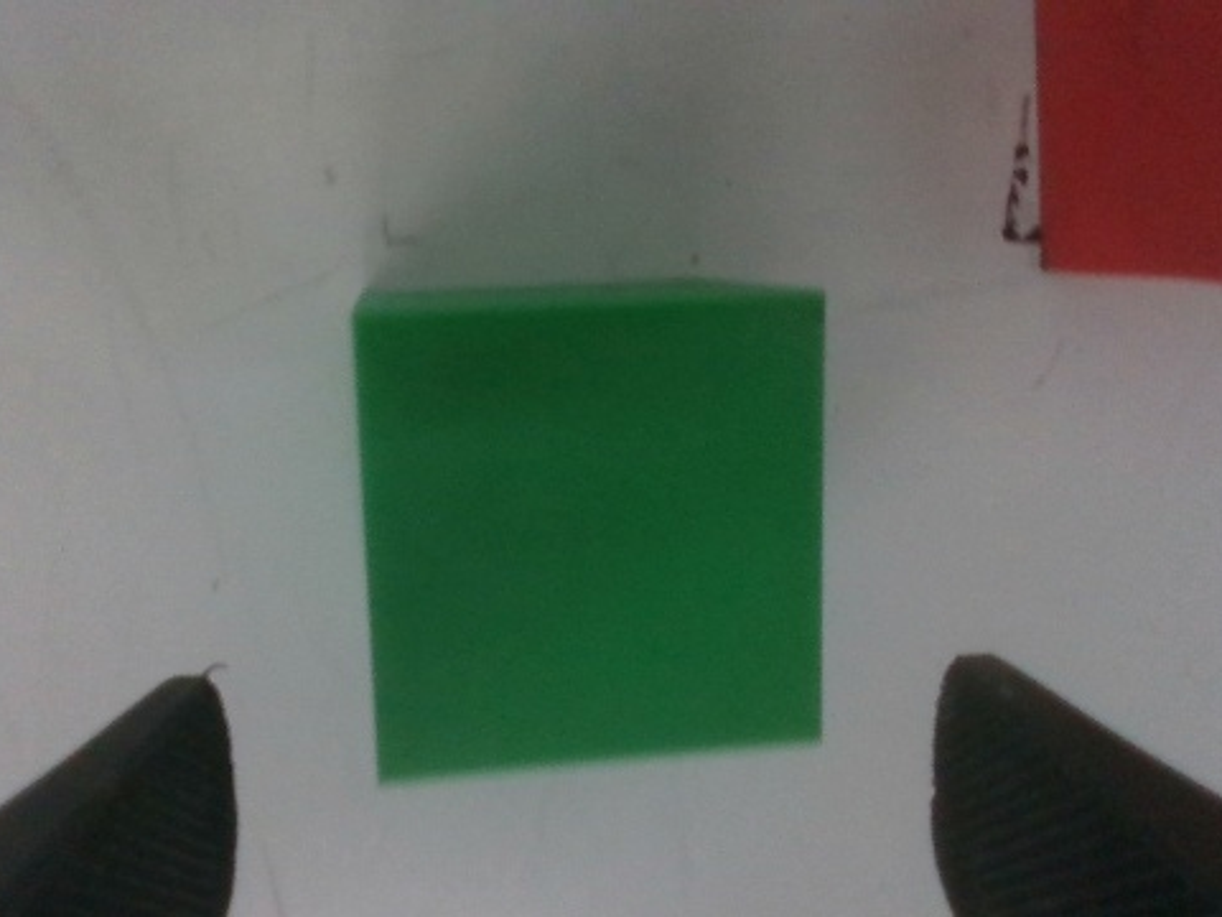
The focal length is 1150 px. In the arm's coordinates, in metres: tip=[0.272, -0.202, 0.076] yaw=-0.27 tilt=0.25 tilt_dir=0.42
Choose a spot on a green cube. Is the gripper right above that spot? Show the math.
Green cube: at (594, 523)
Where the gripper would land: (548, 696)
Error right in the picture ~ 0.007 m
Error up in the picture ~ 0.021 m
Picture right, in the arm's axes = (cos(yaw), sin(yaw)) = (cos(-0.27), sin(-0.27)) = (0.964, -0.267)
Picture up, in the arm's axes = (-sin(yaw), cos(yaw)) = (0.267, 0.964)
Move = error right * picture right + error up * picture up = 0.007 * (0.964, -0.267) + 0.021 * (0.267, 0.964) = (0.012, 0.018) m
New position = tip + move = (0.272, -0.202) + (0.012, 0.018) = (0.284, -0.184) m
Distance to move = sqrt(0.012**2 + 0.018**2) = 0.022 m
Lined up (within 0.02 m)? 0.022 >= 0.02, so no
